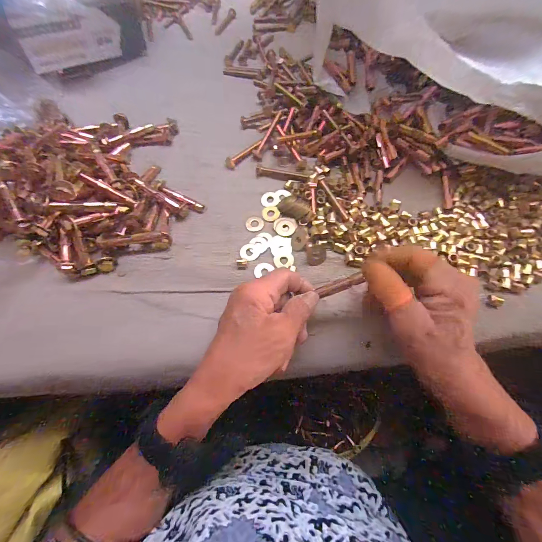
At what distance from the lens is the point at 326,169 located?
34.4 centimetres

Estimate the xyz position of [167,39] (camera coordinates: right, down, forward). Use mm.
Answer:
(-168, -378, 465)

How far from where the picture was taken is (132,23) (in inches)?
16.25

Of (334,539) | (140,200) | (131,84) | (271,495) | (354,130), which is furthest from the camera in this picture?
(131,84)

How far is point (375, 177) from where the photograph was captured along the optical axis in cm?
33.4

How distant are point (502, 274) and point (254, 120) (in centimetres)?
34.1

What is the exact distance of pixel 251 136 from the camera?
15.21 inches

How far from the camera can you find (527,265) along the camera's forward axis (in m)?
0.28

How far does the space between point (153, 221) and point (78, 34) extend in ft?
0.97

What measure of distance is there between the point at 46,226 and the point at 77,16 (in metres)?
0.30

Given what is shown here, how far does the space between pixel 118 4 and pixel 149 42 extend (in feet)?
0.22

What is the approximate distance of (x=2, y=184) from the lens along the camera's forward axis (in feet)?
0.94

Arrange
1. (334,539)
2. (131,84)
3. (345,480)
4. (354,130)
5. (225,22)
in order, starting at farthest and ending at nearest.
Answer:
1. (225,22)
2. (131,84)
3. (354,130)
4. (345,480)
5. (334,539)

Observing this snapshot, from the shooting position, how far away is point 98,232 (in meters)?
0.29

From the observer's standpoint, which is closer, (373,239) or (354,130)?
(373,239)

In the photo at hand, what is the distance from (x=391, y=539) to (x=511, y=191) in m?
0.36

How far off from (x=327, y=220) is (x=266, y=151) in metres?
0.13

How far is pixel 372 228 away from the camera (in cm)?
30.1

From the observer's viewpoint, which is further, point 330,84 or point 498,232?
point 330,84

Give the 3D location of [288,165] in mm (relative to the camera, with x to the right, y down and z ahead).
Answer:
(21, -131, 355)

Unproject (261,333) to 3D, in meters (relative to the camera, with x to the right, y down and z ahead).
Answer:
(-0.007, 0.045, 0.206)

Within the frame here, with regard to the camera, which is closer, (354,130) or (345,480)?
(345,480)

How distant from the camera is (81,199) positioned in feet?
0.94
